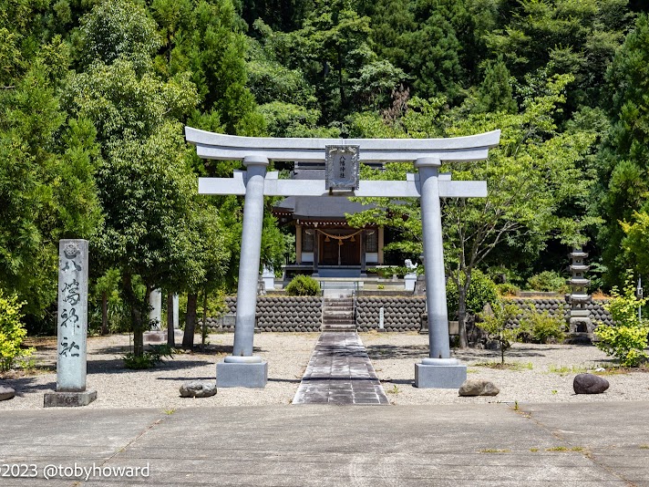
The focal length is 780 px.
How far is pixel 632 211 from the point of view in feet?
80.3

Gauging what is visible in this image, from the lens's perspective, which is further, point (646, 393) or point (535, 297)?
point (535, 297)

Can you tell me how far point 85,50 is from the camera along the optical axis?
19.3 metres

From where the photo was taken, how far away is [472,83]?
48490 millimetres

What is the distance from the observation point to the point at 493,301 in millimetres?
25431

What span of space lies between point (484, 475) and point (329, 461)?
1452mm

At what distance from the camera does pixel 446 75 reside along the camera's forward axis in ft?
156

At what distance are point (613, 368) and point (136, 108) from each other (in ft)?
37.4

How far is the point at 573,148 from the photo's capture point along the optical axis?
21.2m

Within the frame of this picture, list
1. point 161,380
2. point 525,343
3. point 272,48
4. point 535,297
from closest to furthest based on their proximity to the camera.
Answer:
point 161,380
point 525,343
point 535,297
point 272,48

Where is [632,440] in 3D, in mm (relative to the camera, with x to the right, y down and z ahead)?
(3269, 2087, 8190)

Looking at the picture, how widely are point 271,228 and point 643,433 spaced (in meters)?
14.6

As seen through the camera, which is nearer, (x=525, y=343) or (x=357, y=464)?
(x=357, y=464)

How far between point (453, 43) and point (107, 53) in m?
32.7

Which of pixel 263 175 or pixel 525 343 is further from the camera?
pixel 525 343

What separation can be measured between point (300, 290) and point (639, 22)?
15.9 m

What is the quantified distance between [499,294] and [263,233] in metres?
9.55

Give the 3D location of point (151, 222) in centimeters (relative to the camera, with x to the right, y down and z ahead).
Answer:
(-354, -42, 1599)

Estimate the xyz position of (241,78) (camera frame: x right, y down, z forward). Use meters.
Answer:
(-2.36, -4.66, 22.05)

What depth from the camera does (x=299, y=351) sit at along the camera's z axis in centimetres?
2202

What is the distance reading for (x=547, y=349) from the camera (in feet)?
74.3

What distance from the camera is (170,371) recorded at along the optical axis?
16.6 metres

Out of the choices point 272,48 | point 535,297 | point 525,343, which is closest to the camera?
point 525,343
